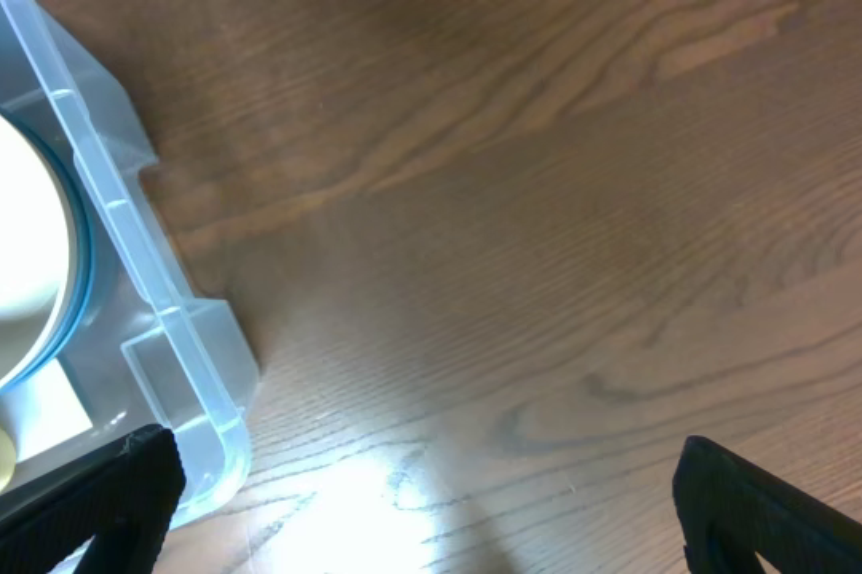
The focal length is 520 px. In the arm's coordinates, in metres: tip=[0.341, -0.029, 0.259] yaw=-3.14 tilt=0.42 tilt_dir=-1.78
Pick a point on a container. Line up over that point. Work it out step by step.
Container: at (157, 361)
Where the gripper would land: (386, 330)
Gap right in the image ≈ -0.152 m
Gap up in the image ≈ -0.021 m
Image right, in the arm's axes = (cos(yaw), sin(yaw)) = (cos(-3.14), sin(-3.14)) = (-1.000, -0.002)
Image up, in the arm's axes = (-sin(yaw), cos(yaw)) = (0.002, -1.000)
Move = gap right * image right + gap up * image up = -0.152 * (-1.000, -0.002) + (-0.021) * (0.002, -1.000) = (0.152, 0.021) m
Goal = tip + move = (0.341, -0.029) + (0.152, 0.021) = (0.493, -0.008) m
Distance to move = sqrt(0.152^2 + 0.021^2) = 0.153 m
Lined up already (within 0.02 m)? 0.153 >= 0.02, so no
